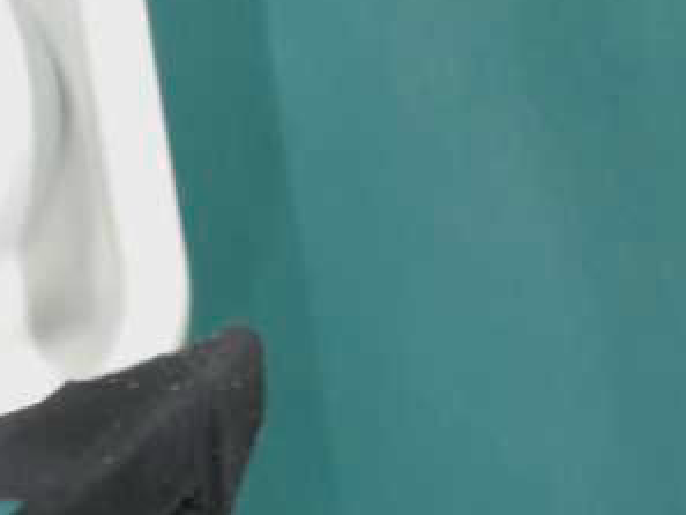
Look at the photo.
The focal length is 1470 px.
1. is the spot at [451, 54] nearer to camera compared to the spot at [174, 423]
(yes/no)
No.
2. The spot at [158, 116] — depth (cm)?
Approx. 24.3 centimetres.
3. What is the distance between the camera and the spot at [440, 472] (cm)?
Approx. 27.1 centimetres.
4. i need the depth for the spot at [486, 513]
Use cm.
Approx. 26.9 centimetres.
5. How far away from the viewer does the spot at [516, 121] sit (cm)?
Approx. 27.3 centimetres.
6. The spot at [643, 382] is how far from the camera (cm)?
Approx. 26.6 centimetres.
